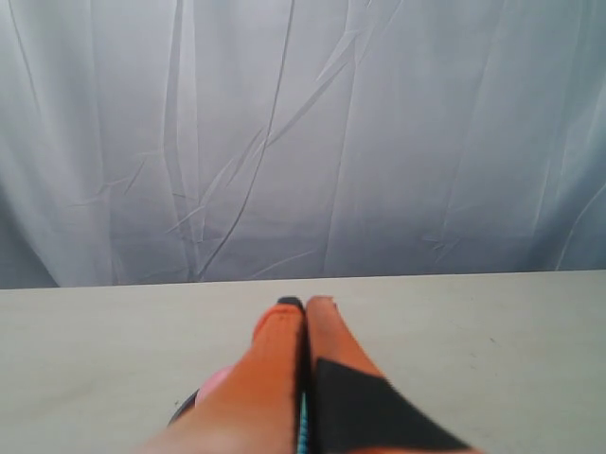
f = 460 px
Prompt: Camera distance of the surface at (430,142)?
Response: The camera is 33.6 in from the surface at (430,142).

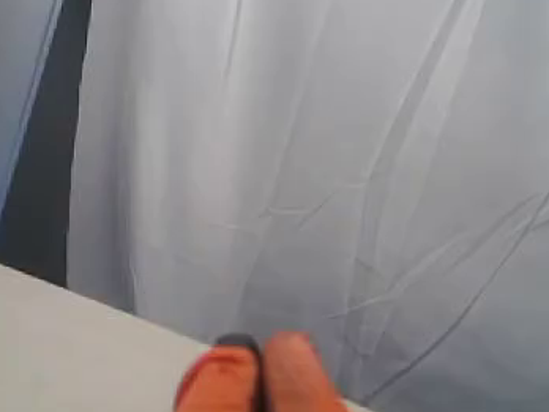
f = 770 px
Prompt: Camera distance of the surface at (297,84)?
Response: The camera is 30.7 in from the surface at (297,84).

